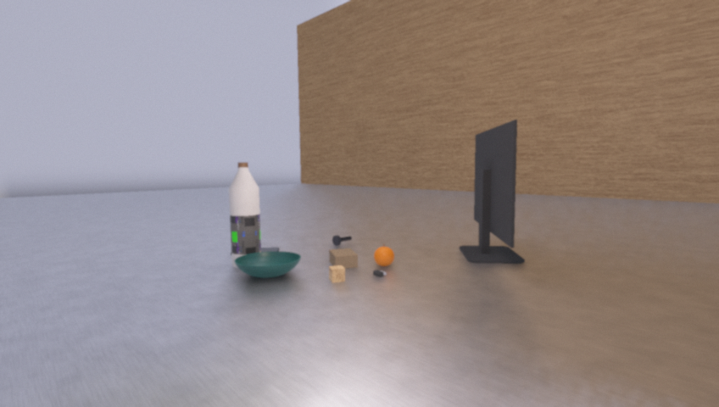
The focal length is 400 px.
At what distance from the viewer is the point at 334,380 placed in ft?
1.845

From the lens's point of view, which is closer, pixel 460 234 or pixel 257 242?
pixel 257 242

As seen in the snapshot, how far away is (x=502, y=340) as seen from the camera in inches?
26.86

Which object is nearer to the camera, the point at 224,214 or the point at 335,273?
the point at 335,273

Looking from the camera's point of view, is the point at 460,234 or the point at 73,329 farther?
the point at 460,234

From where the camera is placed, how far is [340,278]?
40.64 inches

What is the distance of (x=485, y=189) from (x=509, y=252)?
0.746 ft

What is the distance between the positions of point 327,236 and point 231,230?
56.8 centimetres

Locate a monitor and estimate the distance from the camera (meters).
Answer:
(495, 195), 1.210 meters

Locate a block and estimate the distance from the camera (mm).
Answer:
(337, 274), 1028 mm

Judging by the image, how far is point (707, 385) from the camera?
53.9 cm

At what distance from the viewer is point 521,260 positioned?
1199 mm

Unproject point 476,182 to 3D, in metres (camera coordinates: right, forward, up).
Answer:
(0.442, 1.521, 0.079)

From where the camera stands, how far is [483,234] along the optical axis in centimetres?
128.0

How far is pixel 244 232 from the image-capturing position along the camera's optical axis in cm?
117.8

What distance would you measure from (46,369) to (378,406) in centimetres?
50.5

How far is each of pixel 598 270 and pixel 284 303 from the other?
864mm

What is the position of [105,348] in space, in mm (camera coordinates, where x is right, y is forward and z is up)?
(-422, 668, -242)

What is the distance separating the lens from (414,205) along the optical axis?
2.901m

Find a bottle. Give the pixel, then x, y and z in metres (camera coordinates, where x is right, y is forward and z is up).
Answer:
(244, 214), at (-0.336, 1.173, -0.031)
